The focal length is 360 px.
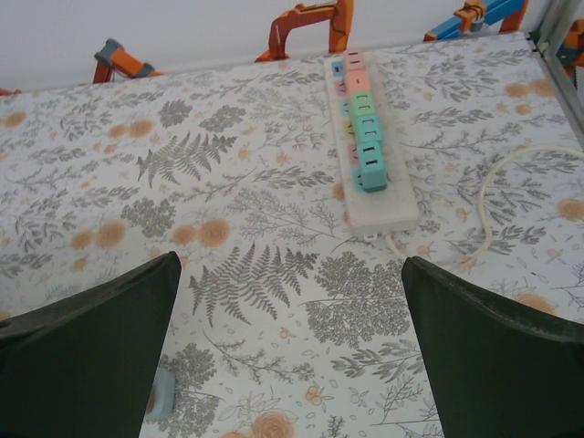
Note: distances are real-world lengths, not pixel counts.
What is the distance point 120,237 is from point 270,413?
29.7cm

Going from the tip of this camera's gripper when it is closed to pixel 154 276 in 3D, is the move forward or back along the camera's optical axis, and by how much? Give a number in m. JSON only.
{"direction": "back", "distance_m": 0.024}

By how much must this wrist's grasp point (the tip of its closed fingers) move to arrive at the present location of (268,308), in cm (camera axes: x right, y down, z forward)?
(-2.6, 8.3, 25.2)

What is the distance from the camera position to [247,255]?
43.9 cm

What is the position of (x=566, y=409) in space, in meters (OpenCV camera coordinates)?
(0.048, 0.034, 0.063)

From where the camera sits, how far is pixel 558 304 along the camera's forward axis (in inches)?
14.18

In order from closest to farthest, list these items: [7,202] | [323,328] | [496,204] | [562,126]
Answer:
[323,328] → [496,204] → [562,126] → [7,202]

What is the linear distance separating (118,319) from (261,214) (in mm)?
368

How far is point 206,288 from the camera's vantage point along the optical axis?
0.425 m

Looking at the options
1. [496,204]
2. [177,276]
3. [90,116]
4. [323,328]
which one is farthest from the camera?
[90,116]

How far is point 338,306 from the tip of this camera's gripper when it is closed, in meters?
0.260

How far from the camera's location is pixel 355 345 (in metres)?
0.369

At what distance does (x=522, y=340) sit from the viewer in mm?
72

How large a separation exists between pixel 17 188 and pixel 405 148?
23.22 inches

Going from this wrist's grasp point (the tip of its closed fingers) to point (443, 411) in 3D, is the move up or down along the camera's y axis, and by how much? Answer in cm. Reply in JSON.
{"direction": "down", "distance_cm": 4.0}

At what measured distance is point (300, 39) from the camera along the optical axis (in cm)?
62.2

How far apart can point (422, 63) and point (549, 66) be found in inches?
7.79

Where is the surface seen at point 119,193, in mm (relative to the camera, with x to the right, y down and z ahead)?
(-253, -34, 519)

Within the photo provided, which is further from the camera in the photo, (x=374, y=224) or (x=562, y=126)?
(x=562, y=126)

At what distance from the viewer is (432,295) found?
11.8 centimetres

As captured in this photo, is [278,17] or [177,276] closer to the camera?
[177,276]

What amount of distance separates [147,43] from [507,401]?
723 mm

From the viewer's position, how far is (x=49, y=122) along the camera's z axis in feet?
2.057

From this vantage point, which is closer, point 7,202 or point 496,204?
point 496,204

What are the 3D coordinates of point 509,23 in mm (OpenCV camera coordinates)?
(358, -323, 590)

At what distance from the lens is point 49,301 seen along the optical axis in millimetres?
446

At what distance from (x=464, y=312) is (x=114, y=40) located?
2.381 ft
